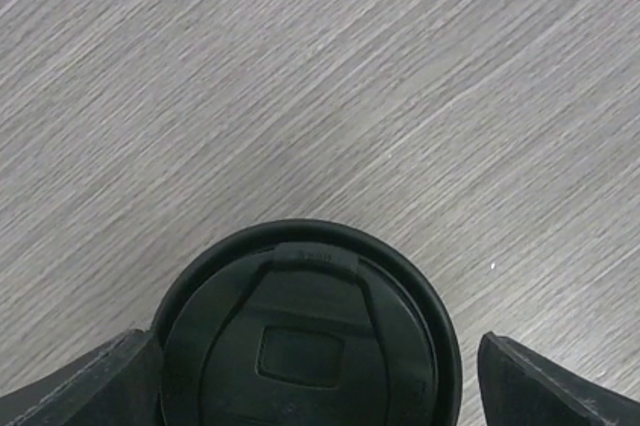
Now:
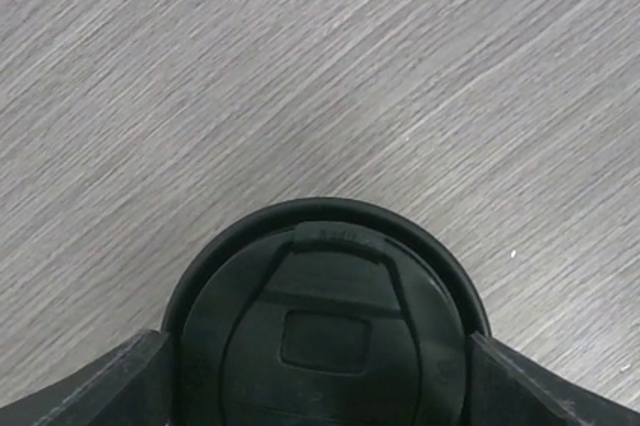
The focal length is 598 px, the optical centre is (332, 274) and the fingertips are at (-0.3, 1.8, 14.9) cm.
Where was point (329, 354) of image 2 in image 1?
[304, 368]
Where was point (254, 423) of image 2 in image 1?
out of view
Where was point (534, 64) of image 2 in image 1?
[510, 84]
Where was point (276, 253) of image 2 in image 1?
[257, 272]
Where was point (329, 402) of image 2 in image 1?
[303, 413]
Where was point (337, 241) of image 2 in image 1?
[314, 262]
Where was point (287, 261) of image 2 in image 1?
[267, 279]
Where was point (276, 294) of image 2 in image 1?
[256, 310]
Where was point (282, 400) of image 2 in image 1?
[258, 411]
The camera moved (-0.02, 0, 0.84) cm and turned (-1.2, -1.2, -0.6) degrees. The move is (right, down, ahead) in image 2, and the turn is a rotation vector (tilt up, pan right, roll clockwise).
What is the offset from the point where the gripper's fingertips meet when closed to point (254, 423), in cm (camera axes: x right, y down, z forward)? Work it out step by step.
Match in image 1: out of view, so can't triangulate
Depth ~ 14.5 cm
Right of the camera = (x - centre x) * depth / focal length = (254 - 332) * 14.5 / 598 = -1.9 cm
Down from the camera = (y - centre y) * depth / focal length = (423 - 274) * 14.5 / 598 = 3.6 cm
Offset = (right, down, depth) - fingertips = (-1.9, 3.6, 14.5) - (-0.3, 1.8, 14.9) = (-1.6, 1.8, -0.4) cm
Is that point where the fingertips would close? yes
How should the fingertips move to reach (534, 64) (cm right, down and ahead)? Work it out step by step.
Match in image 1: (510, 84)
Lens distortion: small
Corrected for the turn = (510, 84) rotated by (1.2, 1.2, 0.6) degrees = (527, 71)
Shift in x = 527 - 534 = -7 px, too small to triangulate
Depth ~ 24.7 cm
Right of the camera = (x - centre x) * depth / focal length = (534 - 332) * 24.7 / 598 = 8.3 cm
Down from the camera = (y - centre y) * depth / focal length = (64 - 274) * 24.7 / 598 = -8.7 cm
Offset = (right, down, depth) - fingertips = (8.3, -8.7, 24.7) - (-0.3, 1.8, 14.9) = (8.6, -10.5, 9.8) cm
Is that point where the fingertips would close? no
